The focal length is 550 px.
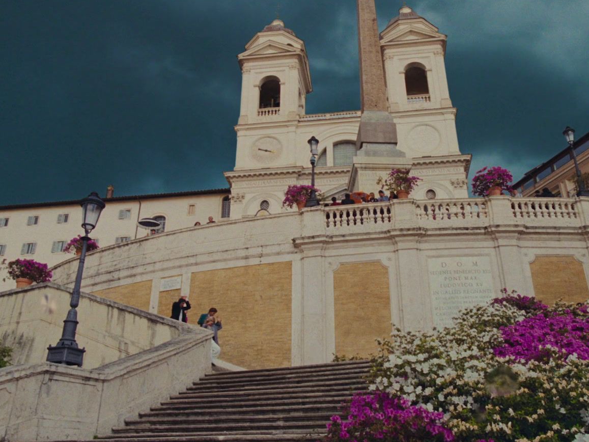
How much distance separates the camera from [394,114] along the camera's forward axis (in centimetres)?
4517

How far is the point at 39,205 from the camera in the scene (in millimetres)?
51335

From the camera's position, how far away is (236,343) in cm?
1615

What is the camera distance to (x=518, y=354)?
7.21m

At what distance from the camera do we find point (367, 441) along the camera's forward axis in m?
5.14

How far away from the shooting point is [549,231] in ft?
53.9

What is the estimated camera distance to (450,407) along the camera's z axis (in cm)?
561

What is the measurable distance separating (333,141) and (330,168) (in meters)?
4.51

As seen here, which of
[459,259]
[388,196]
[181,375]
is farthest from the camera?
[388,196]

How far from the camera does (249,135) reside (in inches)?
1852

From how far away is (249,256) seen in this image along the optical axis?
1774 cm

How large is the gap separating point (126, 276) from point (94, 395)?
11616mm

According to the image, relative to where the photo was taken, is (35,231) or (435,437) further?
(35,231)

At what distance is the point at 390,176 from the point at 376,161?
3562 mm

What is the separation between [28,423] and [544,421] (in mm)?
6934

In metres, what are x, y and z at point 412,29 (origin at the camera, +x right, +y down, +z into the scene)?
(10.35, -16.88, 48.28)

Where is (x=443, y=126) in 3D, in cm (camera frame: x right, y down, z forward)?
(1207, -768, 4429)

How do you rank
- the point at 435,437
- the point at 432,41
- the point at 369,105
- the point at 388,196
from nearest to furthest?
the point at 435,437, the point at 388,196, the point at 369,105, the point at 432,41

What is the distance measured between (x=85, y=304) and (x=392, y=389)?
9.96 meters

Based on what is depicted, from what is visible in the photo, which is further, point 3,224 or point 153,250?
point 3,224

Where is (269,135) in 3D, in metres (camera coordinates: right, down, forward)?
(-2.14, -7.31, 46.91)

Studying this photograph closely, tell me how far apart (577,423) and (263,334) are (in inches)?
453
